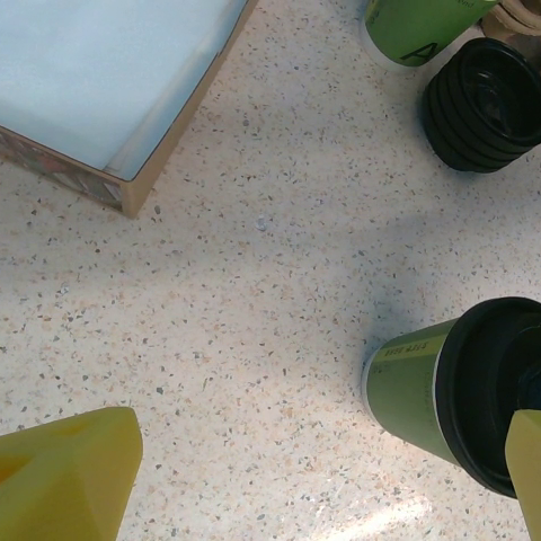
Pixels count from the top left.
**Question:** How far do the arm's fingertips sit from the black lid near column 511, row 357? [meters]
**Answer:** Approximately 0.123 meters.

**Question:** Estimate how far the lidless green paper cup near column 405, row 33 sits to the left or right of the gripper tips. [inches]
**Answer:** 2.2 inches right.

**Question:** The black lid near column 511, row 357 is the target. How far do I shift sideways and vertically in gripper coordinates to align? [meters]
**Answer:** 0.080 meters right and 0.044 meters down.

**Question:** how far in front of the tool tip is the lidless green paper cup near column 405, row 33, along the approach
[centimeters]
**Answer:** Approximately 28.3 centimeters.

